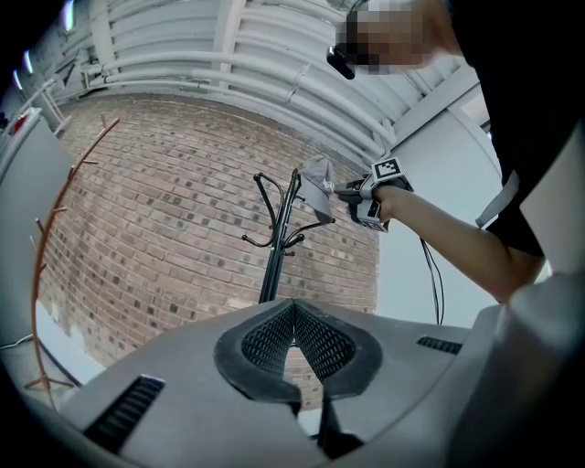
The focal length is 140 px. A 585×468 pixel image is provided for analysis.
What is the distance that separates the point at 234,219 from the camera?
2.417ft

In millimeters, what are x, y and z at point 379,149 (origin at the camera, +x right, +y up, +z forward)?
(874, 826, 1107)

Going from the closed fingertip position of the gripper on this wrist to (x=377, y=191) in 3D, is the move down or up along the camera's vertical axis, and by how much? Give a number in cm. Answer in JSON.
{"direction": "up", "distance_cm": 14.6}

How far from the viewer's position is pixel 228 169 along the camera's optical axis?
2.631 ft

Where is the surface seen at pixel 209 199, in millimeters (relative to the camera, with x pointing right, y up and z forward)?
(-465, 189, 711)

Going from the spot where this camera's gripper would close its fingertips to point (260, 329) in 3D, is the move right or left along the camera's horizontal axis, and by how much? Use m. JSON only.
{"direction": "left", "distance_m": 0.026}

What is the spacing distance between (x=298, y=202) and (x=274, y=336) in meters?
0.896

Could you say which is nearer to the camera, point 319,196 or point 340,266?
point 319,196

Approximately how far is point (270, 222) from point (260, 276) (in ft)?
1.031

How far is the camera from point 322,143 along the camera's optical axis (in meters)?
1.258

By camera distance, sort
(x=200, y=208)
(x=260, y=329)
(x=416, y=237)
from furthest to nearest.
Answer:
(x=416, y=237)
(x=200, y=208)
(x=260, y=329)

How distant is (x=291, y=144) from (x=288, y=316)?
128.1 cm

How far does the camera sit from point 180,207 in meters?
0.636

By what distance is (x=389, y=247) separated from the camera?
1056mm

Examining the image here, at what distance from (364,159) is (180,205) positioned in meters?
1.762

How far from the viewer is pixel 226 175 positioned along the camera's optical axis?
0.785 meters

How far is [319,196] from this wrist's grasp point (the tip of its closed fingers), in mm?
328

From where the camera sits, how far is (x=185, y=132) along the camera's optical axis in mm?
741

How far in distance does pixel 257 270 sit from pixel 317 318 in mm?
679

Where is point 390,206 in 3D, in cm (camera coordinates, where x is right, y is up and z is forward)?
(20.9, 5.6, 25.1)

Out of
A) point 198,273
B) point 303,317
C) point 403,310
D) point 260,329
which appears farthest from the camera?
point 403,310

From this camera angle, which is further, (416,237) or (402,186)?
(416,237)

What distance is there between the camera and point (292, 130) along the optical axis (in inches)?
45.37

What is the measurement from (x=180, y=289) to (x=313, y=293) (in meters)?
0.734

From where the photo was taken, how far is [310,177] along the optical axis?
39.0cm

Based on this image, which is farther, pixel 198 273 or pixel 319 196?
pixel 198 273

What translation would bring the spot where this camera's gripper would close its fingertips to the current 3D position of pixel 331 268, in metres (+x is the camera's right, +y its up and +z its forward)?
(0.260, -0.185, 0.779)
